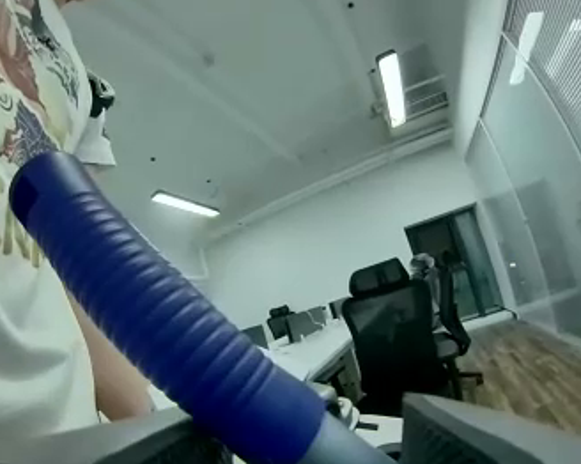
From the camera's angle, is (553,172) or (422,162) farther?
(422,162)

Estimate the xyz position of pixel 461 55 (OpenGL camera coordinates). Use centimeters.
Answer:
(163.5, 180.6, -214.5)

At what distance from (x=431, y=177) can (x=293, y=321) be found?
3.190 m

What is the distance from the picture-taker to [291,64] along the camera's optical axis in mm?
2892

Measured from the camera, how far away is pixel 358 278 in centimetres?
154.0

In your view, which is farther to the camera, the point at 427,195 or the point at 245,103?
the point at 427,195

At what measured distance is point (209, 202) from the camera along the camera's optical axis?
4.957 meters

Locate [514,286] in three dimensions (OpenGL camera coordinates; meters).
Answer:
(2.967, -0.642, -2.807)

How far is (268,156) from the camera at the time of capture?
425.3 centimetres

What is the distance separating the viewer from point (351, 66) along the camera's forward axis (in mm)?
3038

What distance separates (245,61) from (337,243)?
2928 mm

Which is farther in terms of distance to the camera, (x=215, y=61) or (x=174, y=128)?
(x=174, y=128)

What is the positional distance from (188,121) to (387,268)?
294.1 cm

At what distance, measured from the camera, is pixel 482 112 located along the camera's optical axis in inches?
90.52

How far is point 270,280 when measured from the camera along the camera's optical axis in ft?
15.604

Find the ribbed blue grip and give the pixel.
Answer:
[156,301]

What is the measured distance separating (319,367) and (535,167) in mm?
2253

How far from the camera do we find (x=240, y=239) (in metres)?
5.113
